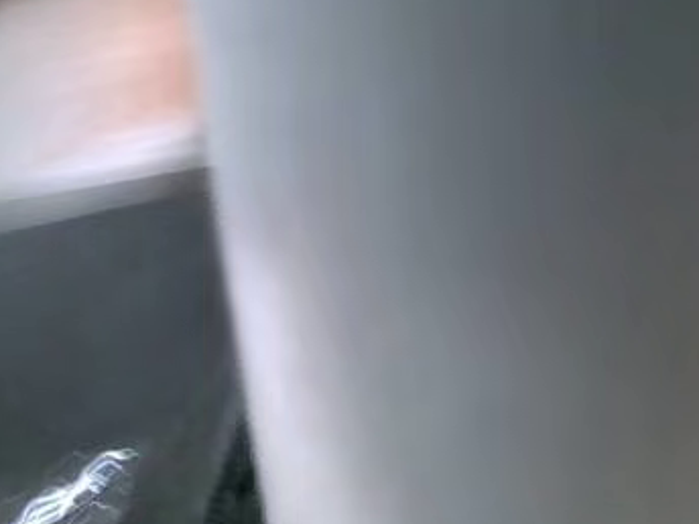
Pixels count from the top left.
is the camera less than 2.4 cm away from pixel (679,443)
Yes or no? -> No.
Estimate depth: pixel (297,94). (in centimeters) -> 4.9 cm.
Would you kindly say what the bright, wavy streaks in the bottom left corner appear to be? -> They look like light glinting or reflecting, blurred into streaks, though the exact source isn't clear.
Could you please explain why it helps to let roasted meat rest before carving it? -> Resting helps the meat hold on to its juices, so less runs out when it is cut.
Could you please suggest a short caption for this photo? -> Blurry close-up of a pale grey surface
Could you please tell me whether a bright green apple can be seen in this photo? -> No, there isn't one.
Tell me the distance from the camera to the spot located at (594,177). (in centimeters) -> 4.3 cm.
